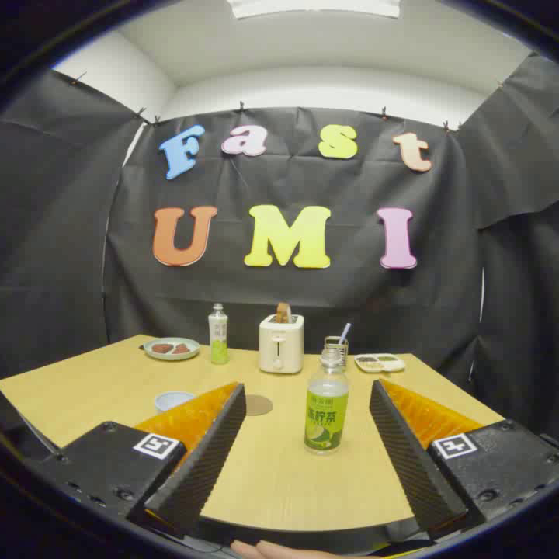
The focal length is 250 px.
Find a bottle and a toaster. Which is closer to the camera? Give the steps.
Bottle: pixel (326, 404), depth ≈ 30.7 cm
Toaster: pixel (281, 343), depth ≈ 67.1 cm
Comparison: 30.7 < 67.1
Closer: bottle
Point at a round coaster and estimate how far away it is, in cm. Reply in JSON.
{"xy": [258, 404], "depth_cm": 47.2}
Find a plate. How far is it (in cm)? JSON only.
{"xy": [171, 348], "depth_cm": 73.8}
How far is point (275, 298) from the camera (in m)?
0.939
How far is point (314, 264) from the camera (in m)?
0.946
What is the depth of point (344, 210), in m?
0.960
